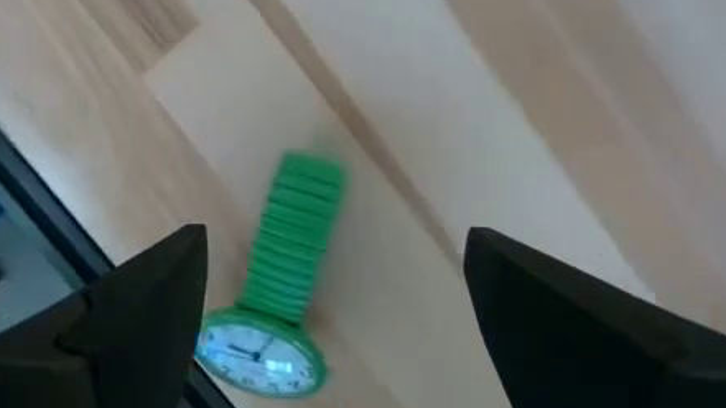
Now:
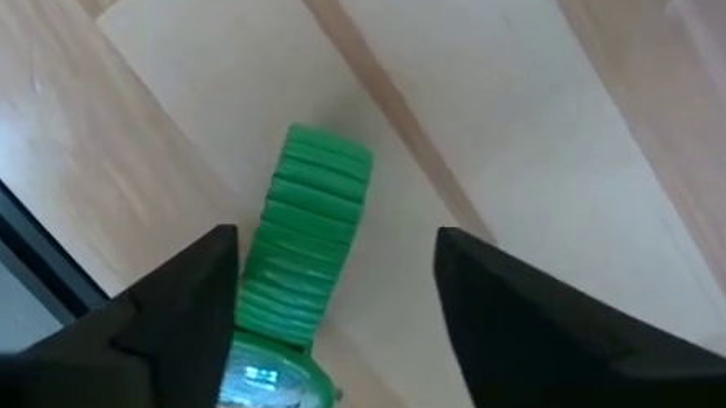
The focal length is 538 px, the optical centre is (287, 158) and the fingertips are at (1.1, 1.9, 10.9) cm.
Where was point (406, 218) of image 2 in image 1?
[378, 218]
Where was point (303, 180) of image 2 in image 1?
[295, 187]
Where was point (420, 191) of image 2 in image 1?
[387, 197]
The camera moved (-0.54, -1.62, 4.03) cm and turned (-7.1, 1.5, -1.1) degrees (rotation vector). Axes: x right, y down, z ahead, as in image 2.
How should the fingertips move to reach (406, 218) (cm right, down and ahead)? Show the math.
Match in image 1: (378, 218)
Lens distortion: small
With the camera's turn undone = (378, 218) rotated by (7.1, -1.5, 1.1) degrees = (363, 153)
Parallax in y = 153 − 218 = -65 px
Pixels from centre = 153 − 158 = -5 px
Depth = (focal length × move down − pixels from centre × move ahead) ÷ parallax = (538 × (-1.62) − (-5) × 4.03) ÷ (-65) = (-871.56 − (-20.15)) ÷ (-65) = -851.41 ÷ (-65) = 13.1 cm
Right of the camera = (x − centre x) × depth ÷ focal length = (406 − 287) × 13.1 ÷ 538 = 2.9 cm
Down from the camera = (y − centre y) × depth ÷ focal length = (218 − 158) × 13.1 ÷ 538 = 1.5 cm
From the fingertips = (right, down, depth) − fingertips = (2.9, 1.5, 13.1) − (1.1, 1.9, 10.9) = (1.8, -0.4, 2.2) cm
Between the fingers? no
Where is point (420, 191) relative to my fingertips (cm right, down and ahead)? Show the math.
Match in image 1: (387, 197)
Lens distortion: small
With the camera's turn undone = (387, 197) rotated by (7.1, -1.5, 1.1) degrees = (372, 132)
Parallax in y = 132 − 191 = -59 px
Pixels from centre = 132 − 158 = -26 px
Depth = (focal length × move down − pixels from centre × move ahead) ÷ parallax = (538 × (-1.62) − (-26) × 4.03) ÷ (-59) = (-871.56 − (-104.78)) ÷ (-59) = -766.78 ÷ (-59) = 13.0 cm
Right of the camera = (x − centre x) × depth ÷ focal length = (420 − 287) × 13.0 ÷ 538 = 3.2 cm
Down from the camera = (y − centre y) × depth ÷ focal length = (191 − 158) × 13.0 ÷ 538 = 0.8 cm
From the fingertips = (right, down, depth) − fingertips = (3.2, 0.8, 13.0) − (1.1, 1.9, 10.9) = (2.1, -1.1, 2.1) cm
Between the fingers? no
